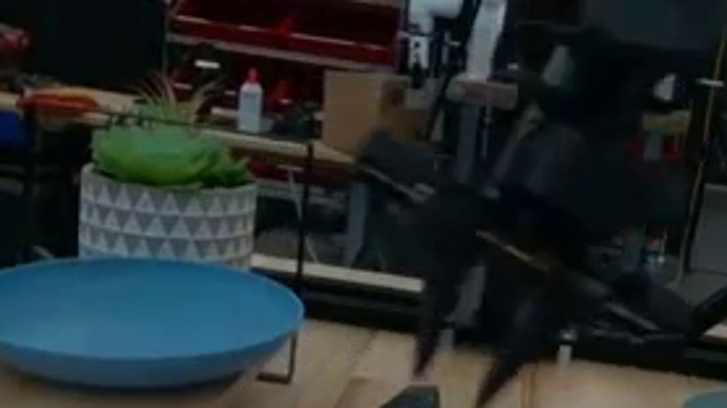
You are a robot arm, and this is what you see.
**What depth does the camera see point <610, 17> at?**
341 millimeters

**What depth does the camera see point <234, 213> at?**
681 millimeters

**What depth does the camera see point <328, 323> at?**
759 millimeters

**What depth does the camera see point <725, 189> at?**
4256 millimeters

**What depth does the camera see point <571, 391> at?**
652 millimeters

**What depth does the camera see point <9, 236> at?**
2877 millimeters

